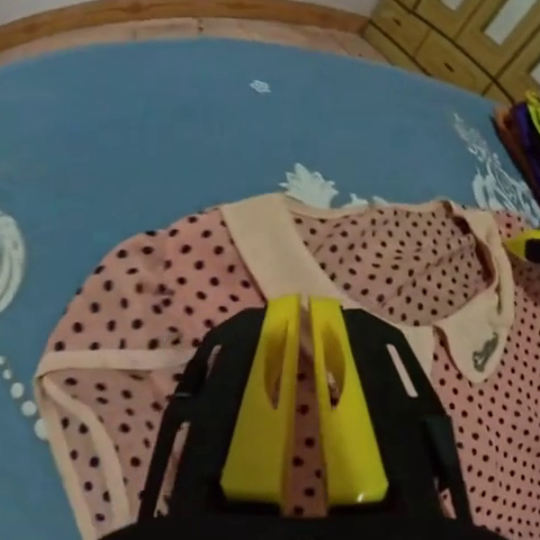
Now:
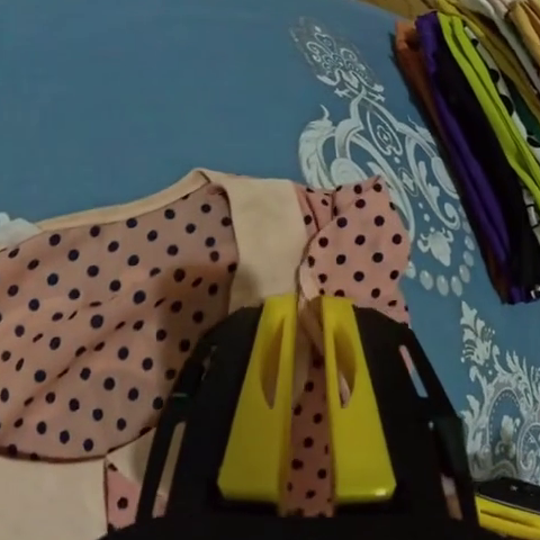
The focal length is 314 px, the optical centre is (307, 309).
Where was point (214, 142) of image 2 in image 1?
[439, 182]
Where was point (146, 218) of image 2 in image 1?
[426, 214]
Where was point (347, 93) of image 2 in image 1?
[483, 159]
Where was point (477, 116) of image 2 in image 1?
out of view
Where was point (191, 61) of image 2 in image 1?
[411, 133]
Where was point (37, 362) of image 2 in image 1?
[405, 265]
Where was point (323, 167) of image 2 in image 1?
[485, 202]
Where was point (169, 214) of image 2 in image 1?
[434, 214]
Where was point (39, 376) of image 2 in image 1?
[408, 271]
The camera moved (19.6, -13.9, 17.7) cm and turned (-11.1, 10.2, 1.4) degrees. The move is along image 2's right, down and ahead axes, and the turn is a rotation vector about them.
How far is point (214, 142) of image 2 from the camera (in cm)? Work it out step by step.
Same point in image 1: (439, 182)
Lens distortion: too large to triangulate
Estimated depth ≈ 23.3 cm
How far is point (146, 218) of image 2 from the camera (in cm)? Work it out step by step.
Same point in image 1: (426, 214)
Lens distortion: too large to triangulate
Estimated depth ≈ 19.7 cm
